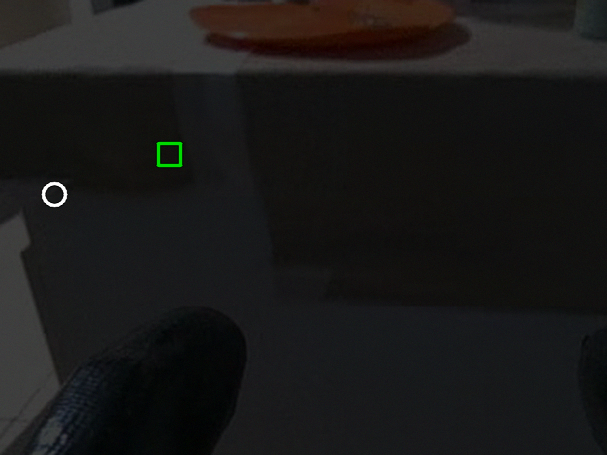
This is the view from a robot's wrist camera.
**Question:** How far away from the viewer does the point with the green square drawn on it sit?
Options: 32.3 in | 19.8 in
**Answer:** 19.8 in

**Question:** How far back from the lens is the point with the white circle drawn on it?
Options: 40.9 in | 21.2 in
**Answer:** 21.2 in

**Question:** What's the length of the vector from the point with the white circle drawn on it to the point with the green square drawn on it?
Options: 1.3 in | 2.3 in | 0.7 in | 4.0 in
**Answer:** 4.0 in

